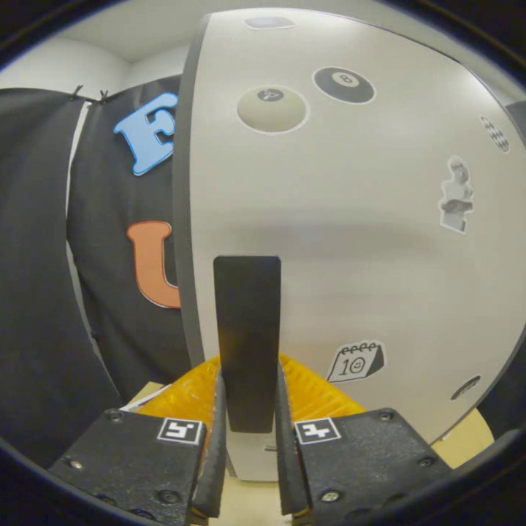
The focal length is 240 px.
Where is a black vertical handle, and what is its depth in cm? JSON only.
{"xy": [245, 272], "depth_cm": 10.5}
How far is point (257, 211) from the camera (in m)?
0.144
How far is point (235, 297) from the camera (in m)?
0.107
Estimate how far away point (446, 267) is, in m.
0.130
